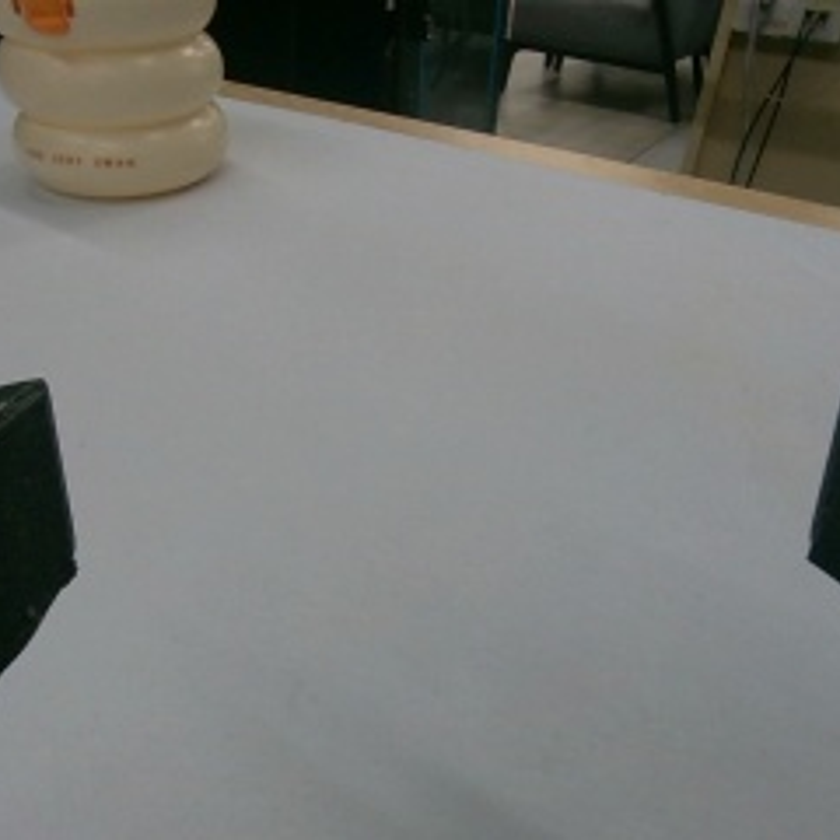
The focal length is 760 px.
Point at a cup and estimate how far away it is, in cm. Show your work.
Location: (110, 106)
Edge pixels: (12, 99), (215, 99)
Size in the image = 215 - 12 = 203 px
Actual size ≈ 8.9 cm
Distance from the camera = focal length × actual size / size in the image = 760 × 8.9 / 203 = 33.3 cm
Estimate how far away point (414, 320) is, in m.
0.277
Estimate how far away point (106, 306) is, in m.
0.280
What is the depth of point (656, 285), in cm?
30.8
